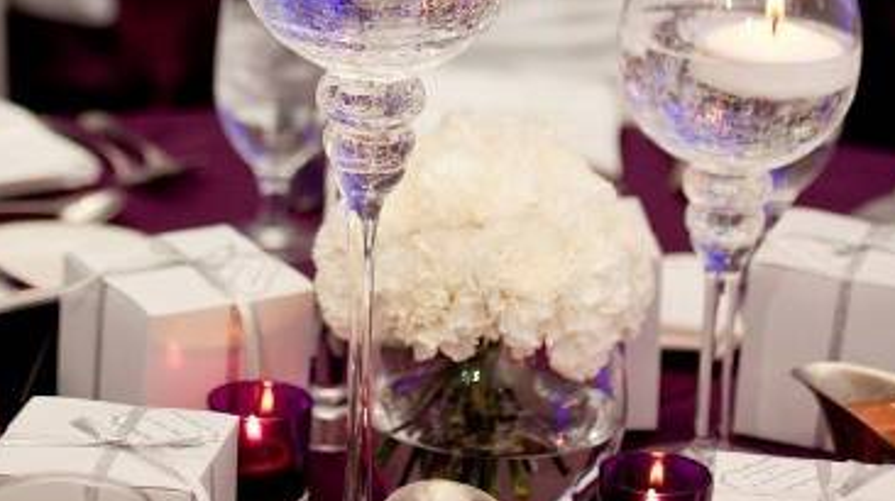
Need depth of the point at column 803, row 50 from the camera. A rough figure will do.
69 in
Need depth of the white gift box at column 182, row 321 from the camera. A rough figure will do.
70 in
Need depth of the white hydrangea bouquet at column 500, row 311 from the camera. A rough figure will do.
67 in
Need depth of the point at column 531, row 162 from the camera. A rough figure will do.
69 in
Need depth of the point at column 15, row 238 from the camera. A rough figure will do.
82 in
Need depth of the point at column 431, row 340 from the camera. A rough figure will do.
66 in
